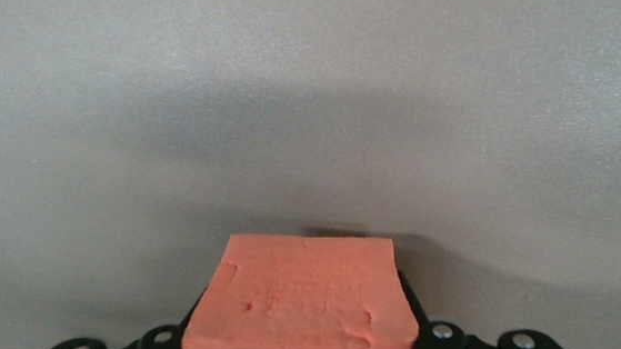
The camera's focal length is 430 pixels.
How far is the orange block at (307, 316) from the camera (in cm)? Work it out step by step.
Actual size ≈ 6.1 cm
Edges: (192, 316), (413, 316)
Size in the image = 413 - 192 = 221 px
Distance from the camera = focal length · actual size / size in the image = 430 · 6.1 / 221 = 11.9 cm
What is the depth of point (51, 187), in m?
0.221
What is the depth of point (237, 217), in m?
0.195
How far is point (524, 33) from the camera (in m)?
0.163
